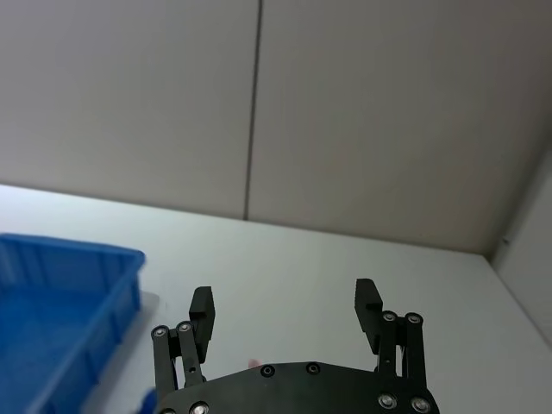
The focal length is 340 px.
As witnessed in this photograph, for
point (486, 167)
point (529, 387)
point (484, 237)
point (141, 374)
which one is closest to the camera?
point (141, 374)

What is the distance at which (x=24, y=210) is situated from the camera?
1.855 feet

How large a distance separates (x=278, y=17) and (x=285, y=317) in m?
0.401

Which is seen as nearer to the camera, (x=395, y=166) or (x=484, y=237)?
(x=395, y=166)

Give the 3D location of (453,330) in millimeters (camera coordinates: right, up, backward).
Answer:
(232, -160, -436)

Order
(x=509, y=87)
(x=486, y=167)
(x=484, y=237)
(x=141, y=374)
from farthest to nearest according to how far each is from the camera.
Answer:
(x=484, y=237) → (x=486, y=167) → (x=509, y=87) → (x=141, y=374)

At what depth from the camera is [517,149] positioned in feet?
1.657

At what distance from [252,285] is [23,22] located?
519mm

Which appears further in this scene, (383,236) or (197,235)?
(383,236)

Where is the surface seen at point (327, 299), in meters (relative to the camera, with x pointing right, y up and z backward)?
(0.072, -0.126, -0.461)

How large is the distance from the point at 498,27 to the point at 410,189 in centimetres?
24.7

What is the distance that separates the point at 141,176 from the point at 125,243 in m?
0.144

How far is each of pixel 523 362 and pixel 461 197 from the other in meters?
0.251

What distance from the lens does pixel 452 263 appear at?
56.8 cm

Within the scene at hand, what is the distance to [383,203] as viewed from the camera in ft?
1.893

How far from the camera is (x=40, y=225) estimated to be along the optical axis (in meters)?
0.533

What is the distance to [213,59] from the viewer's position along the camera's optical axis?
0.500 meters

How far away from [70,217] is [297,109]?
412 mm

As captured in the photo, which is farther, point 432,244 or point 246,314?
point 432,244

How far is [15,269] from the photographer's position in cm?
40.1

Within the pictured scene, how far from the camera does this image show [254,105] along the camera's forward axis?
1.724 ft

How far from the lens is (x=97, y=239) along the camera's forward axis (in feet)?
1.702

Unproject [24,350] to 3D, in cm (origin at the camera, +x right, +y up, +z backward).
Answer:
(-25.3, -14.5, -34.1)
